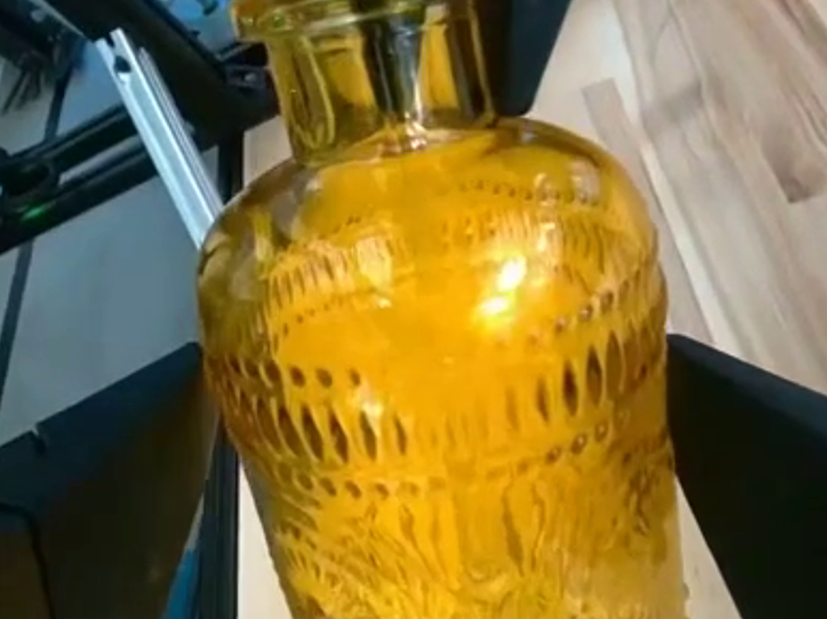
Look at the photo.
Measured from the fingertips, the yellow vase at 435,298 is 3.5 cm away.
